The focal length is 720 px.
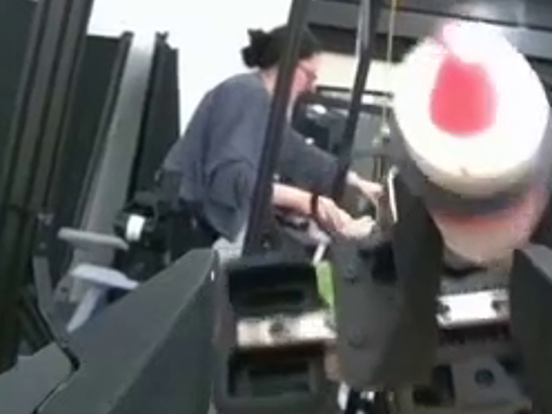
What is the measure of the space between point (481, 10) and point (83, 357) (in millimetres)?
4580

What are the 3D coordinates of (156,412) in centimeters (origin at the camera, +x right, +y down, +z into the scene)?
(-1.2, 2.1, 7.8)

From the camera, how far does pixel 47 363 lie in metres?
0.073

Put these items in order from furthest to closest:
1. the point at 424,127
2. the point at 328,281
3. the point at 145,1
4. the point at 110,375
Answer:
1. the point at 145,1
2. the point at 328,281
3. the point at 424,127
4. the point at 110,375

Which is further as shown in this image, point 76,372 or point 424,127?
point 424,127

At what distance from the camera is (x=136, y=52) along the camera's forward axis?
13.457 feet

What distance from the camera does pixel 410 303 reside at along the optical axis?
0.218 metres

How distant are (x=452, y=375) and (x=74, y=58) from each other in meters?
0.452

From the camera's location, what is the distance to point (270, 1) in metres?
4.081

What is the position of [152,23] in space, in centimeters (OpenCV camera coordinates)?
(-69.9, -105.1, 411.9)

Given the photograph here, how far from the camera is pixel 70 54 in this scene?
0.596 metres

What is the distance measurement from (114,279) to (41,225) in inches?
56.78

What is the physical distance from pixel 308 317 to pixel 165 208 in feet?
4.936

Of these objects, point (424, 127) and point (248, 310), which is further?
point (248, 310)

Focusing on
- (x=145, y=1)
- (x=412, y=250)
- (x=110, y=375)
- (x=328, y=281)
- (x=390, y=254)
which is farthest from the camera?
(x=145, y=1)

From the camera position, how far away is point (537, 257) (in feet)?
0.328

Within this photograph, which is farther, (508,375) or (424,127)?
(508,375)

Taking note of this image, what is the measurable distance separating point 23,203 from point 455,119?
0.525 metres

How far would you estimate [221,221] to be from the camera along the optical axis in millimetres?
1948

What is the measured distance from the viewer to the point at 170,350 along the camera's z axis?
81 mm

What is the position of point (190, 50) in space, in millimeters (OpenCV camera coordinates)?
(-484, -900, 4128)

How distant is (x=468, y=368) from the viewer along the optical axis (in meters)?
0.258
